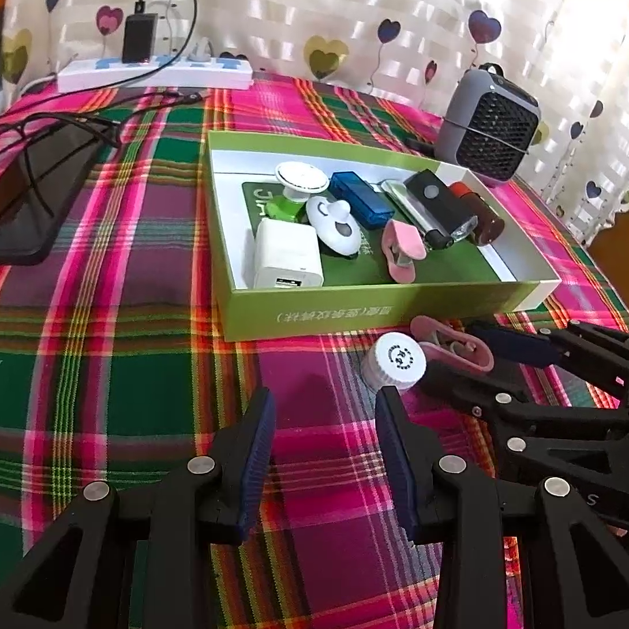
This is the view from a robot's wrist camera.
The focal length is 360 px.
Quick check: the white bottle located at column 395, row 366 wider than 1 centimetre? Yes.
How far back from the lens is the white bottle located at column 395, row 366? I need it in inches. 6.1
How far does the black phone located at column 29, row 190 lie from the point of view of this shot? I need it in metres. 0.166
